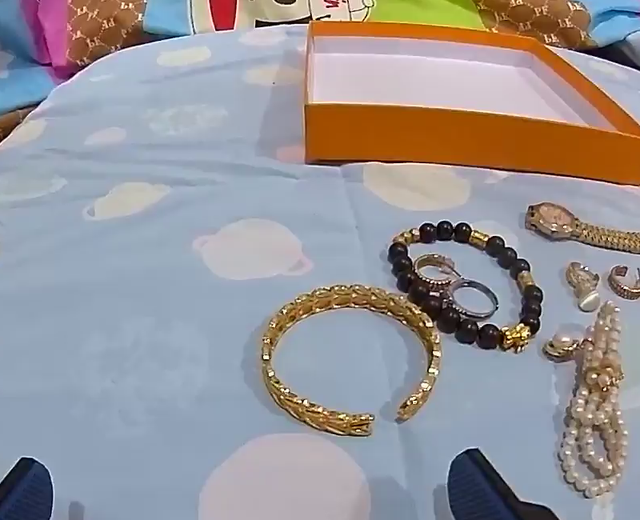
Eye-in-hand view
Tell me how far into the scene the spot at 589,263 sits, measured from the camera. 20.0 cm
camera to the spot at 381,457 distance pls 13.4 cm
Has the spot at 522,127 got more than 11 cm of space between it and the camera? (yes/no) yes
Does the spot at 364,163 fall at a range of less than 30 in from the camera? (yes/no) yes
